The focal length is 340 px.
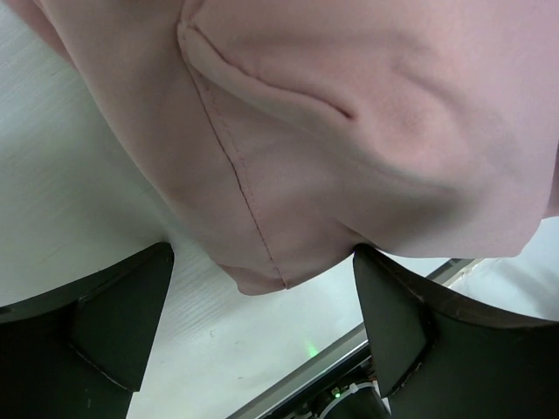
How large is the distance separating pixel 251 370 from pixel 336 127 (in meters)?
0.20

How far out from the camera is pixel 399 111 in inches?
4.52

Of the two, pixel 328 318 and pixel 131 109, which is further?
pixel 328 318

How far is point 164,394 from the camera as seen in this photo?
217 millimetres

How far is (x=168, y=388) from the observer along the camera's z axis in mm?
214

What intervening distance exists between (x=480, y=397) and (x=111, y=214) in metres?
0.12

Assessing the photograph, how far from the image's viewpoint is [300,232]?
141 millimetres

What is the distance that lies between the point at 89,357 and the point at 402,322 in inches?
3.24

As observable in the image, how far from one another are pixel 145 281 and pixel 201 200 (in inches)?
1.39

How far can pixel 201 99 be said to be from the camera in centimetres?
10.1

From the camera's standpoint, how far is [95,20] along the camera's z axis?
0.264ft

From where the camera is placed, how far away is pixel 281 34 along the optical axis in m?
0.09

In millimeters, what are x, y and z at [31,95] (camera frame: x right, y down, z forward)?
(-67, -33, 92)

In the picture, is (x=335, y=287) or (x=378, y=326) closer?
(x=378, y=326)

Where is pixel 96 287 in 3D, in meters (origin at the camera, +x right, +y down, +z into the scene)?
(-0.049, 0.020, 0.092)

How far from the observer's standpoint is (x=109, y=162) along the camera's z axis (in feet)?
0.37

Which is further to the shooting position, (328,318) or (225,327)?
(328,318)
